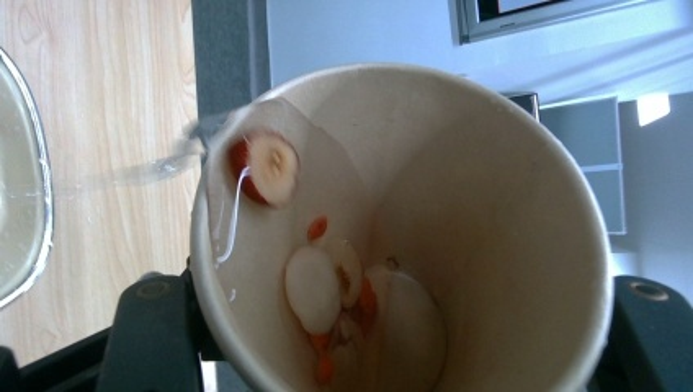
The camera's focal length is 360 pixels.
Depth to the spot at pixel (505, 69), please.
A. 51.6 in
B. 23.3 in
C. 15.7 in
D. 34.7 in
A.
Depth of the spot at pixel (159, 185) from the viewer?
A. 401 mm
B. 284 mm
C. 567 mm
A.
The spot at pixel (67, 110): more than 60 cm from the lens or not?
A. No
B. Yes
A.
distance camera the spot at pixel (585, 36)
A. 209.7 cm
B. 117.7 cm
B.
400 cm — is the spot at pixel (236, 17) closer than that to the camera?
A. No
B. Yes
B.
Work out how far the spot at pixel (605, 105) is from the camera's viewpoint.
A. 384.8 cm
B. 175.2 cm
B.
